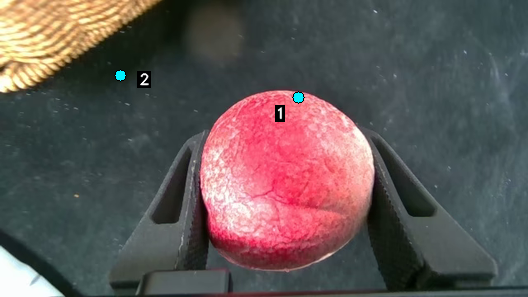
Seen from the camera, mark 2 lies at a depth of 13.1 centimeters.
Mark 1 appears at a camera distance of 9.9 centimeters.
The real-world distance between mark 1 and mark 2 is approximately 9.1 centimeters.
